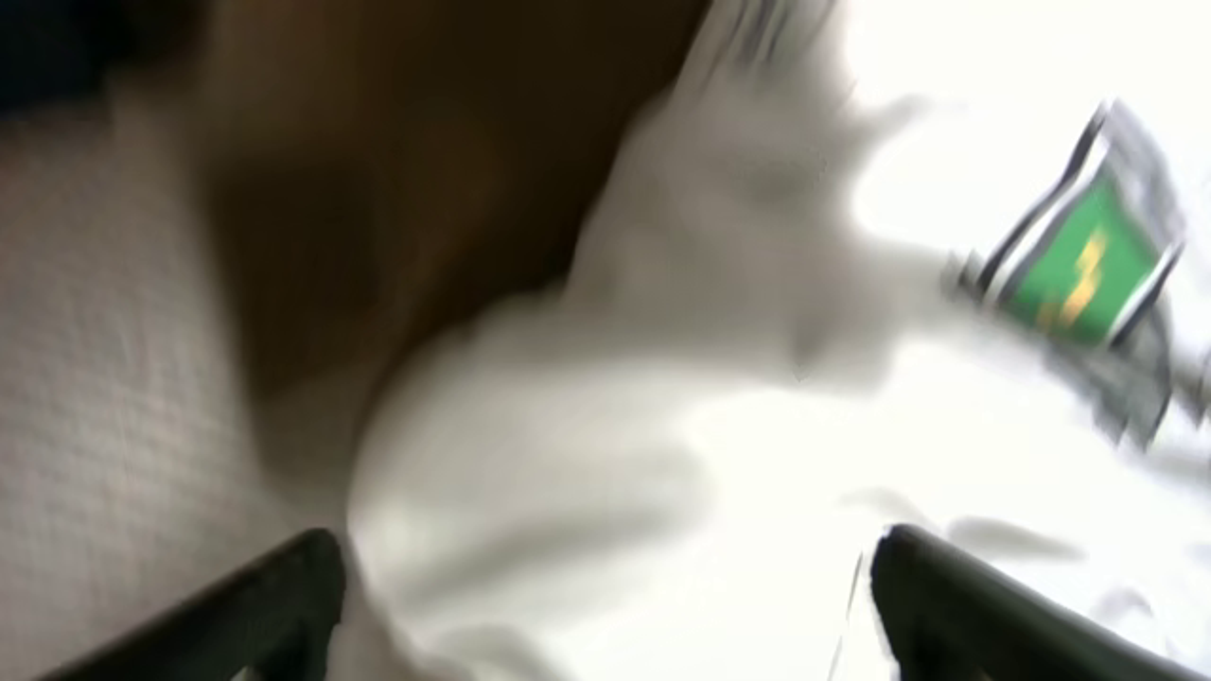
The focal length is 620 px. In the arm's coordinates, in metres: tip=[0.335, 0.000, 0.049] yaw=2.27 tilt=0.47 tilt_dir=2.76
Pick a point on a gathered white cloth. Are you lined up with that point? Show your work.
Gathered white cloth: at (653, 447)
Spot straight below the gripper: (511, 436)
Error right in the picture ≈ 0.037 m
Error up in the picture ≈ -0.007 m
Picture right, in the arm's axes = (cos(yaw), sin(yaw)) = (cos(2.27), sin(2.27)) = (-0.644, 0.765)
Picture up, in the arm's axes = (-sin(yaw), cos(yaw)) = (-0.765, -0.644)
Move = error right · picture right + error up · picture up = 0.037 · (-0.644, 0.765) + (-0.007) · (-0.765, -0.644) = (-0.018, 0.033) m
Goal = tip + move = (0.335, 0.000) + (-0.018, 0.033) = (0.317, 0.033) m
Distance to move = √((-0.018)² + 0.033²) = 0.038 m
Lined up (within 0.02 m)? 0.038 ≥ 0.02, so no
